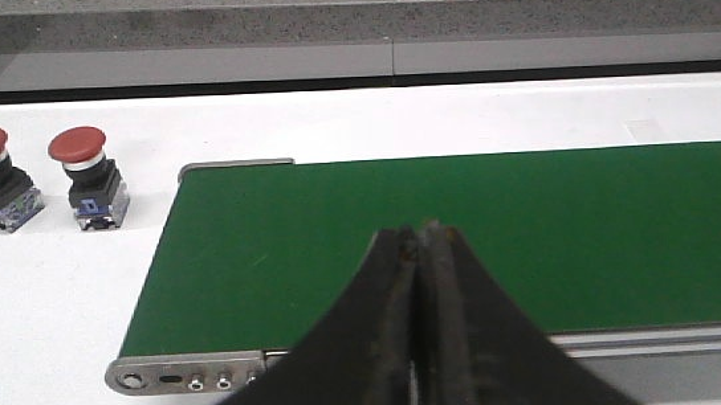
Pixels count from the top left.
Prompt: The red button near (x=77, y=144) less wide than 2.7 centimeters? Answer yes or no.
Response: No.

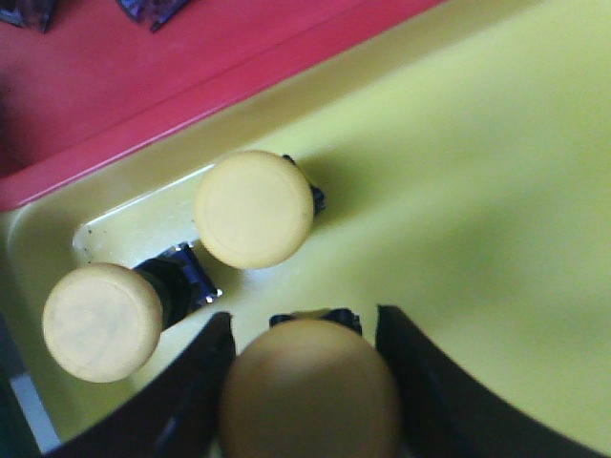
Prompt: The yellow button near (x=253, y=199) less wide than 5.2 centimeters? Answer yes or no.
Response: Yes.

